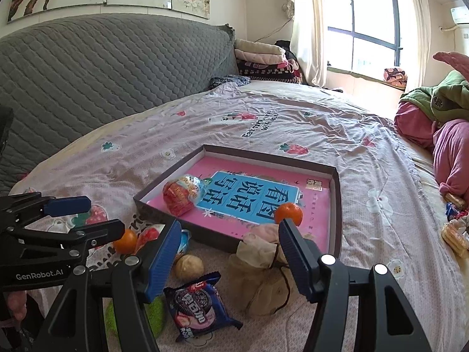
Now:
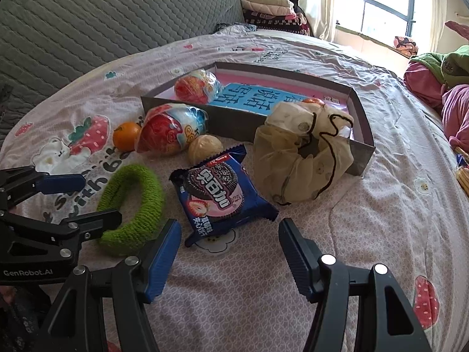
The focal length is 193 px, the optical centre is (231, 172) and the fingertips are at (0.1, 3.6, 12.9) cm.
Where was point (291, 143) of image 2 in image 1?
[257, 270]
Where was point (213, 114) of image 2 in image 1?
[196, 231]
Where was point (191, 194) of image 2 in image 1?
[178, 310]
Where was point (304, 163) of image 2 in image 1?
[265, 289]
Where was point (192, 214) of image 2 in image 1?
[179, 324]
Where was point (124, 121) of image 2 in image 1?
[120, 217]
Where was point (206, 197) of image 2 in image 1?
[189, 314]
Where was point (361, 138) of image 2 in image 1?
[334, 237]
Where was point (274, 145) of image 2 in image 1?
[243, 271]
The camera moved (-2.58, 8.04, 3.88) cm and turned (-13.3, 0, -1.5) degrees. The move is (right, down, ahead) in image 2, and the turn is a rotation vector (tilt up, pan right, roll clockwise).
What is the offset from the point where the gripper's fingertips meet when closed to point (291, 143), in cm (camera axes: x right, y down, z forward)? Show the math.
Same point in image 1: (257, 270)
Lens distortion: too large to triangulate
Depth by eye ≈ 14.9 cm
Right of the camera ≈ 4.8 cm
Down from the camera ≈ -2.3 cm
Offset = (right, down, depth) - fingertips = (4.8, -2.3, 14.9) - (0.1, 3.6, 12.9) = (4.7, -5.9, 2.0) cm
Between the fingers? no
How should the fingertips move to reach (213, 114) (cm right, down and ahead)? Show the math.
Same point in image 1: (196, 231)
Lens distortion: small
With the camera's turn undone = (196, 231) rotated by (13.3, 0, 1.5) degrees = (197, 184)
Parallax in y = 184 - 114 = 70 px
Pixels from centre = 184 - 172 = 12 px
Depth = (focal length * move down - pixels from centre * move ahead) / parallax = (193 * 8.04 - 12 * 3.88) / 70 = (1551.72 - 46.56) / 70 = 1505.16 / 70 = 21.5 cm
Right of the camera ≈ -2.0 cm
Down from the camera ≈ -6.7 cm
Offset = (right, down, depth) - fingertips = (-2.0, -6.7, 21.5) - (0.1, 3.6, 12.9) = (-2.1, -10.3, 8.6) cm
Between the fingers? no
